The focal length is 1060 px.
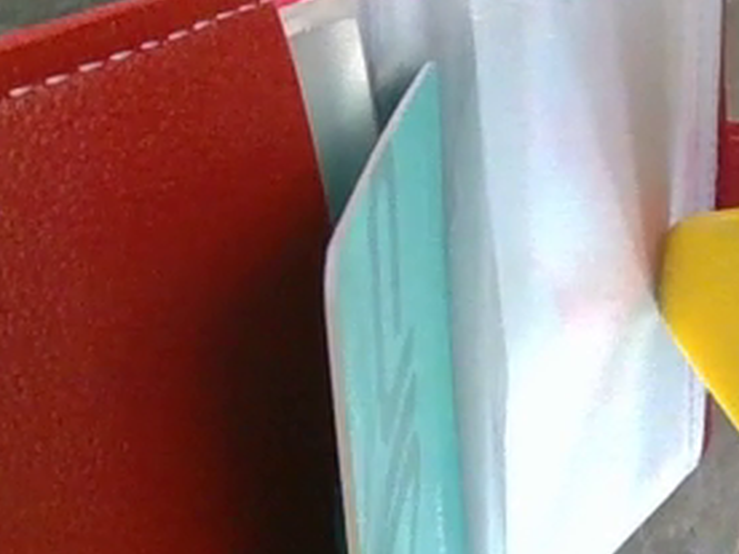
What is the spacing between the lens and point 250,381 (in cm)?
9.4

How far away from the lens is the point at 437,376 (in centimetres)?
11.6

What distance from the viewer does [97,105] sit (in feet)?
0.26

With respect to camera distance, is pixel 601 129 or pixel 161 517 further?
pixel 601 129

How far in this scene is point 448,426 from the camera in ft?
0.40

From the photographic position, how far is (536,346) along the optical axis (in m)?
0.13

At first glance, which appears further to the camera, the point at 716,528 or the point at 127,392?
the point at 716,528

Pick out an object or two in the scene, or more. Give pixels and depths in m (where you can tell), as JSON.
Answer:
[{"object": "clear sleeves", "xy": [590, 255]}, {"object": "teal card", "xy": [402, 392], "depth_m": 0.102}]

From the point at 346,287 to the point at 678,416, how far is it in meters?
0.10

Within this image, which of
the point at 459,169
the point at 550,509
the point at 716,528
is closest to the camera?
the point at 459,169

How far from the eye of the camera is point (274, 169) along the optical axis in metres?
0.09

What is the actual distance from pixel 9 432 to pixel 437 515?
58 mm

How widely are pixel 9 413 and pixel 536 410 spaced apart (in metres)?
0.08

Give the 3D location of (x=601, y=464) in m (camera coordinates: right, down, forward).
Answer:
(0.033, 0.027, 0.150)

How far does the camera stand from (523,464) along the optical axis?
0.439ft

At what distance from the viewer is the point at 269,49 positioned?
0.301 ft

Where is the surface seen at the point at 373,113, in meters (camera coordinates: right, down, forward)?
(0.000, -0.017, 0.107)
